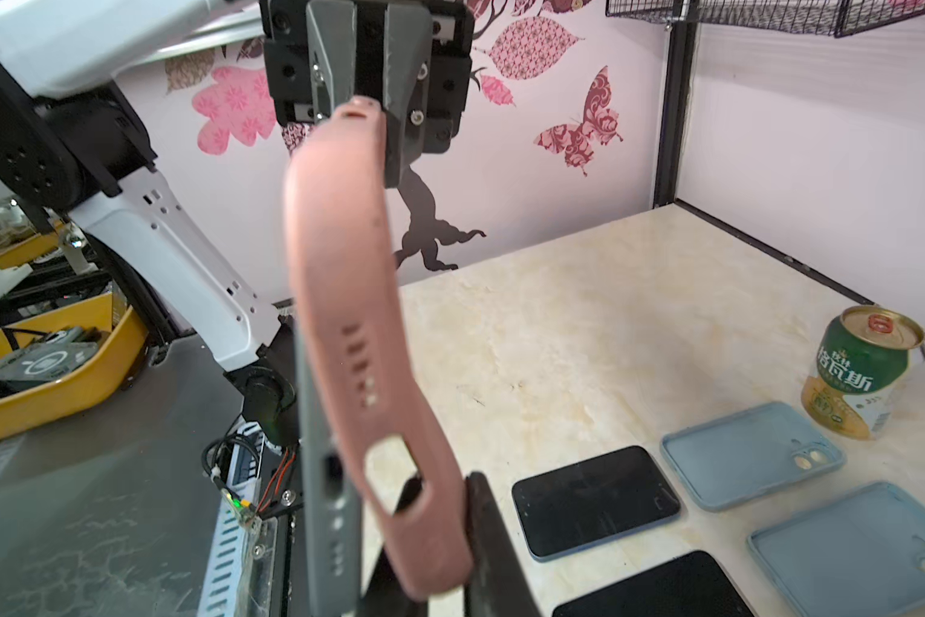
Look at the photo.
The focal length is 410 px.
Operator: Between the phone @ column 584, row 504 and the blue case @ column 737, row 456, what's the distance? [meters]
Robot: 0.164 meters
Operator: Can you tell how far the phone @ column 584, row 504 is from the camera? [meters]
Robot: 0.390 meters
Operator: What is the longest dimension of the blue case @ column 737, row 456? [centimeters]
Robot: 15.0 centimeters
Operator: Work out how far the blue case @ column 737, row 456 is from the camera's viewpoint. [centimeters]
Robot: 40.7 centimeters
